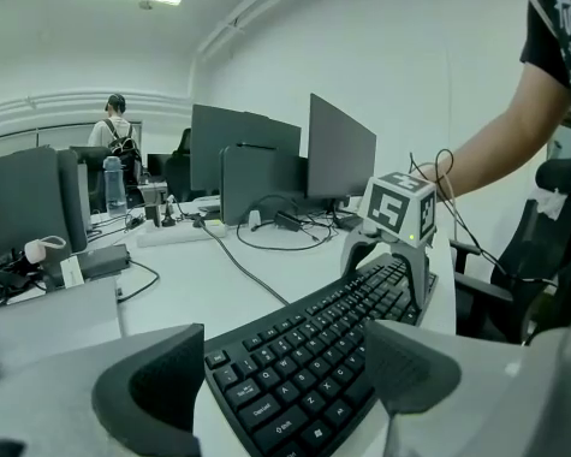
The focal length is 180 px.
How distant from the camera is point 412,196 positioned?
17.4 cm

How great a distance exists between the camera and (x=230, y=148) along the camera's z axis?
0.483 meters

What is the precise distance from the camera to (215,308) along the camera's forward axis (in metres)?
0.231

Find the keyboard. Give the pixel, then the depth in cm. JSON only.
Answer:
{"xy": [317, 354], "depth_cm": 15.0}

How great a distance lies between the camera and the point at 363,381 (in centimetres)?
11.9

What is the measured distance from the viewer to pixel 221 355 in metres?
0.137

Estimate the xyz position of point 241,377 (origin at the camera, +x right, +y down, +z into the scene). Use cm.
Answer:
(-3.8, 12.3, 12.2)

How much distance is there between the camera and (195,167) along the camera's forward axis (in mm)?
625

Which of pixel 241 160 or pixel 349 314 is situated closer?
pixel 349 314

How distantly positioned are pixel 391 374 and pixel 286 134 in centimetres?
93.1

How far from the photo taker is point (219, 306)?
0.236m

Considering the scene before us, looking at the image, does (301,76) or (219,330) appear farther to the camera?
(301,76)

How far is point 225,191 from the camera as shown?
0.511 metres

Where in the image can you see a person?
(116, 131)

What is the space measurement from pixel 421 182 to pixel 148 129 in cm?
354.9

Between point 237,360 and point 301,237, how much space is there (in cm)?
43.2

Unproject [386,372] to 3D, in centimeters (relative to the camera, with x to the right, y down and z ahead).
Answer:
(4.4, 6.3, 6.0)

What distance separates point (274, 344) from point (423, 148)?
132.9 centimetres

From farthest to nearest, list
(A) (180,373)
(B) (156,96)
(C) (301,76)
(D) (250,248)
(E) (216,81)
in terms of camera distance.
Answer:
(E) (216,81) → (B) (156,96) → (C) (301,76) → (D) (250,248) → (A) (180,373)
